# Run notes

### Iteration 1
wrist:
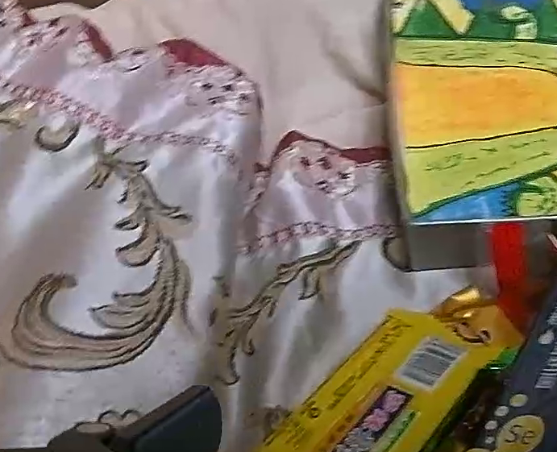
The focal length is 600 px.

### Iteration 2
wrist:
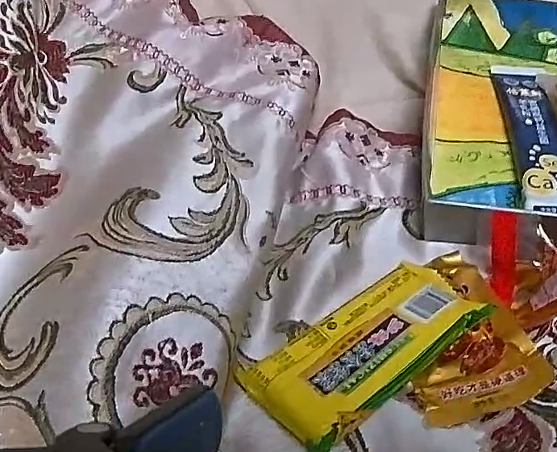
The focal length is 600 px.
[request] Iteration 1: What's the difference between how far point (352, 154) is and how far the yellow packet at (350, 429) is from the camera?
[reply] about 16.6 cm
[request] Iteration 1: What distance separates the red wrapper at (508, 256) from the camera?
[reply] about 24.4 cm
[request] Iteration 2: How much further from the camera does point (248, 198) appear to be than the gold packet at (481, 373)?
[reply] about 5.3 cm
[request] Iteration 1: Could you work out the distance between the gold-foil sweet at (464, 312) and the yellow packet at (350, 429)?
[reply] about 7.9 cm
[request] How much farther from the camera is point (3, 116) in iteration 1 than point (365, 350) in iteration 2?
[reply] 5.5 cm
